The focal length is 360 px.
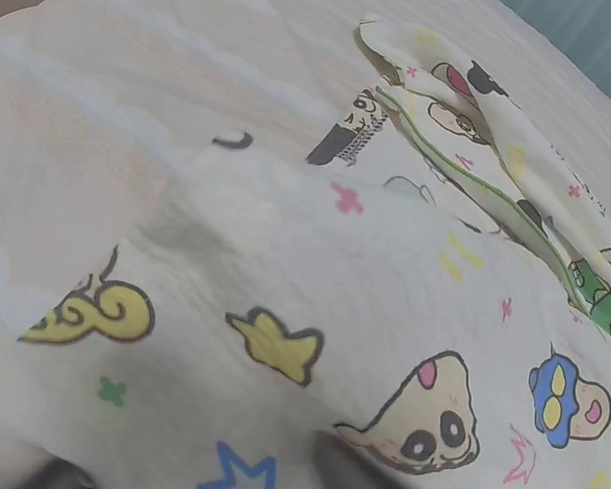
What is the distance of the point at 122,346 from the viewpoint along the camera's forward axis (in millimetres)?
72

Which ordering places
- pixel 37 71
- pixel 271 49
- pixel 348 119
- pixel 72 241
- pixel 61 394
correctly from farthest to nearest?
pixel 271 49 > pixel 348 119 > pixel 37 71 > pixel 72 241 > pixel 61 394

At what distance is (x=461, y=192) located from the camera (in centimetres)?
18.8

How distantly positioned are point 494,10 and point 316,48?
0.719m

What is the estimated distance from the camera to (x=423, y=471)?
0.088 m

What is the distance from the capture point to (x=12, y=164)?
9.1cm

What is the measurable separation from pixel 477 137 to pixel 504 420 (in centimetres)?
16.3

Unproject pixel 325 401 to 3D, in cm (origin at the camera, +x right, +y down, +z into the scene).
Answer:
(0.6, 3.8, 8.5)

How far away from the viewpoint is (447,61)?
23.3 centimetres

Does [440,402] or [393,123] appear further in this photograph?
[393,123]

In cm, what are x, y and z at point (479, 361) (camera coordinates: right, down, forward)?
(5.6, 3.6, 11.1)

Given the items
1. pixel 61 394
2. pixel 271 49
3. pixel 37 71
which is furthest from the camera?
pixel 271 49

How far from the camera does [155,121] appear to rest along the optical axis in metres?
0.128

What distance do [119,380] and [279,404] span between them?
0.038m

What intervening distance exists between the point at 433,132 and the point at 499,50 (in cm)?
36.3

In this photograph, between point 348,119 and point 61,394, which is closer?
point 61,394

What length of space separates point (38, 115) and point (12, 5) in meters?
1.157

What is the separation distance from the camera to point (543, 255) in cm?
17.2

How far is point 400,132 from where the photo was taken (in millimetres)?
187

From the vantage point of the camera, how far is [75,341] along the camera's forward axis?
6.9 cm

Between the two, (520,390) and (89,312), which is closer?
(89,312)

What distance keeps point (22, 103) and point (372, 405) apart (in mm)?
155

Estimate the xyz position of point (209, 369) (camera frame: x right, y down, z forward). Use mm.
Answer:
(-21, 29, 79)
